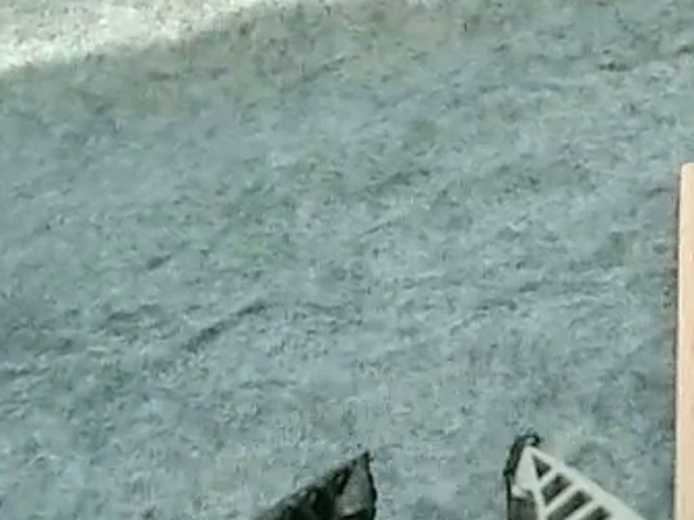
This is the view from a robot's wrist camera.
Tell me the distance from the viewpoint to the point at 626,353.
The depth is 19 centimeters.

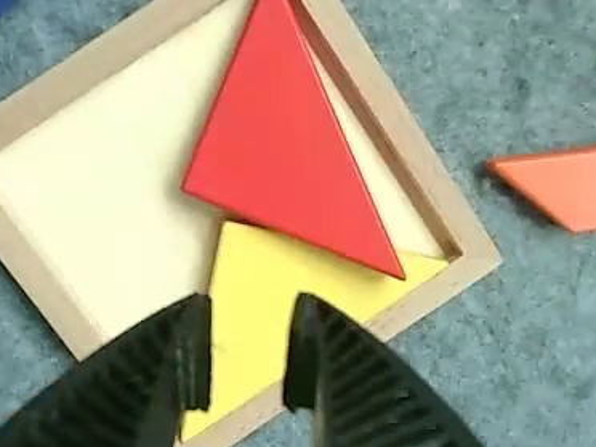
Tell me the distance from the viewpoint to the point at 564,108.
The depth is 23 centimeters.

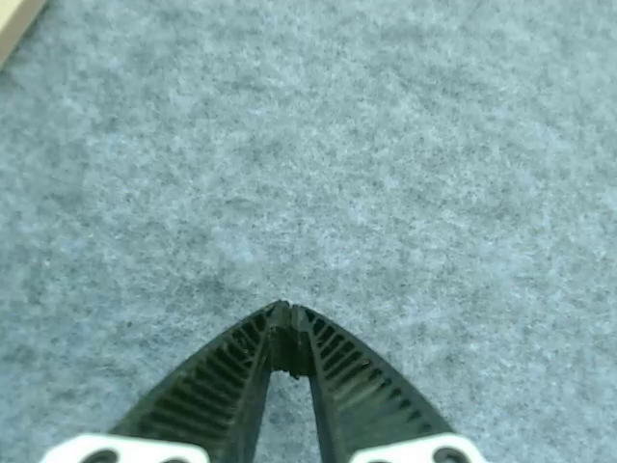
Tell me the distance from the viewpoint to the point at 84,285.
The depth is 12 centimeters.

